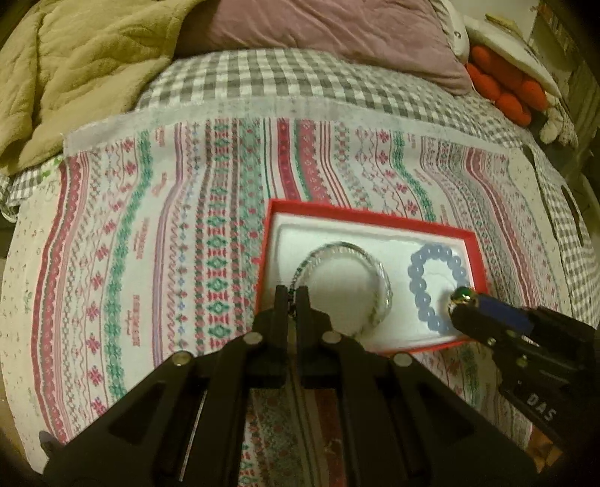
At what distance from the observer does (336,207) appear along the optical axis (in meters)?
0.150

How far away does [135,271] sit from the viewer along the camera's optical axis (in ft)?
0.511

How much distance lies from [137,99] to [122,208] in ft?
0.547

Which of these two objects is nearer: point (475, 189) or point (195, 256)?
point (195, 256)

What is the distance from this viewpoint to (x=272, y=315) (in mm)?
96

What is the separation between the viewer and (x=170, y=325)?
0.142 meters

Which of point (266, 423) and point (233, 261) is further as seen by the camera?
point (233, 261)

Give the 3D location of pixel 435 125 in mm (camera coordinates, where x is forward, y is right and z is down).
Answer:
(283, 230, -175)

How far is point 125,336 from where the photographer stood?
13.1 cm

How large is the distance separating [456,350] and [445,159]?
10.60 inches

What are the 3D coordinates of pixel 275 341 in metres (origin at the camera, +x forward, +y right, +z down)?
(0.080, -0.006, 0.039)

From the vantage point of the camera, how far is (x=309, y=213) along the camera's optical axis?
0.152m

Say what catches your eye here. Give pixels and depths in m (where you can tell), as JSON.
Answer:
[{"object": "patterned cloth", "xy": [149, 244], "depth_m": 0.168}, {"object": "dark thin bracelet", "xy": [296, 275]}, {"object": "red box", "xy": [369, 216], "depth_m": 0.153}, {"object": "blue bead bracelet", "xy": [437, 251]}, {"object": "dark green stone", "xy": [462, 294], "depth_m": 0.121}, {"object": "tan blanket", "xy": [67, 67]}]

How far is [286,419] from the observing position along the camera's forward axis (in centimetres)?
12.2

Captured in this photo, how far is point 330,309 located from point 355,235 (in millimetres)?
54

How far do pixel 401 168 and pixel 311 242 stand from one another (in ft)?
0.660

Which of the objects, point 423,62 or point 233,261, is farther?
point 423,62

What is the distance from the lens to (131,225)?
17.5 centimetres
